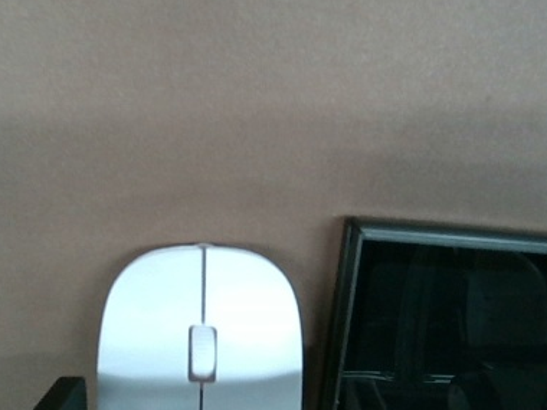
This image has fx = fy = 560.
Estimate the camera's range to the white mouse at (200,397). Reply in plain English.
It's about 14.8 cm away.
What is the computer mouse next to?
A glossy black object with a frame
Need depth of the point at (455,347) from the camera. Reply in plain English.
I'd estimate 16.6 cm.
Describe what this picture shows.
A white computer mouse and a glossy black framed object lie side by side on a plain brown surface, both partly cut off by the edge of the photo.
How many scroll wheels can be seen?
One
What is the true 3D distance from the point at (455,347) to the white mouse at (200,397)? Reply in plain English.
approx 7.6 cm
